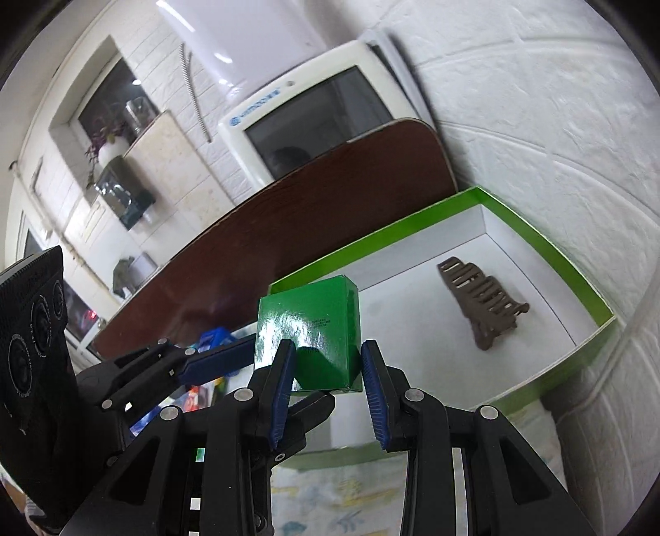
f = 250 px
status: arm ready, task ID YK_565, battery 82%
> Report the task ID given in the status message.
The task ID is YK_565.
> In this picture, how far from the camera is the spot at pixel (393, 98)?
23.0 centimetres
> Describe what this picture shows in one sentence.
A black robotic gripper holds a shiny green box near an open green-and-white tray with a brown slotted object inside, in a room with white brick-patterned walls.
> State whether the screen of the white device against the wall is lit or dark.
Dark
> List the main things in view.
Gripper, green box, green-and-white tray, brown slotted object, brown curved panel, screen device, white wall
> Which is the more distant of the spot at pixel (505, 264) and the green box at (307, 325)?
the spot at pixel (505, 264)
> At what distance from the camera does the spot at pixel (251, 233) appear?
28.0 centimetres
